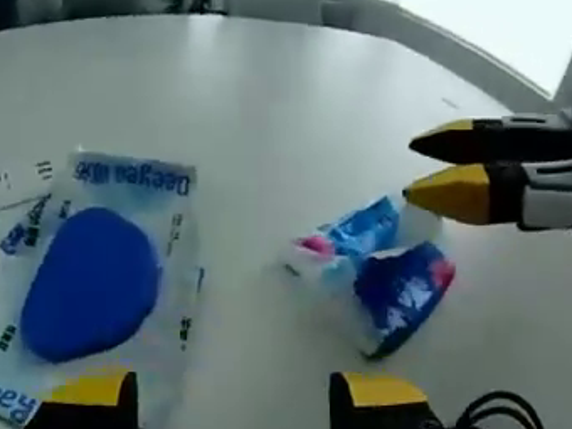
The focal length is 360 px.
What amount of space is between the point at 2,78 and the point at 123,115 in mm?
236

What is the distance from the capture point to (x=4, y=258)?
0.573ft

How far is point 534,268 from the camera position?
324mm

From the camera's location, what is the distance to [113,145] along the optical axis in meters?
0.30

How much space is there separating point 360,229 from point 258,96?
0.24m

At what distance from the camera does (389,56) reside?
2.609 feet

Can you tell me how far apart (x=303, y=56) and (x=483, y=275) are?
1.605 feet

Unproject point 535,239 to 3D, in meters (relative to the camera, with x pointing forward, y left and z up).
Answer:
(0.367, -0.314, -0.033)

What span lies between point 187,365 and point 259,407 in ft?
0.15

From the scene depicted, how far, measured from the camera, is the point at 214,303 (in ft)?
0.69

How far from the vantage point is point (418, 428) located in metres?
0.07

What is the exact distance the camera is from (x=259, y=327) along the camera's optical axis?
20.9 centimetres

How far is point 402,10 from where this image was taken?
6.472ft

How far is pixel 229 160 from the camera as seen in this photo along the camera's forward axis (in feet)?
1.05

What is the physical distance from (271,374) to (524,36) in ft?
7.02

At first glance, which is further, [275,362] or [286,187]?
[286,187]

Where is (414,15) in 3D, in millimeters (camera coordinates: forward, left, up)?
(1935, -857, 1255)

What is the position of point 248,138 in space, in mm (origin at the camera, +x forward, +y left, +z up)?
(356, 38, 77)

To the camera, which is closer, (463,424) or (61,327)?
(61,327)

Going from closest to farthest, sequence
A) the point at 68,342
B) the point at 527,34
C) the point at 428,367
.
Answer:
1. the point at 68,342
2. the point at 428,367
3. the point at 527,34

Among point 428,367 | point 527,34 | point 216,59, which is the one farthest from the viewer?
point 527,34

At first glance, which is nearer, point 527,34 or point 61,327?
point 61,327

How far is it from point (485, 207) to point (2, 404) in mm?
251
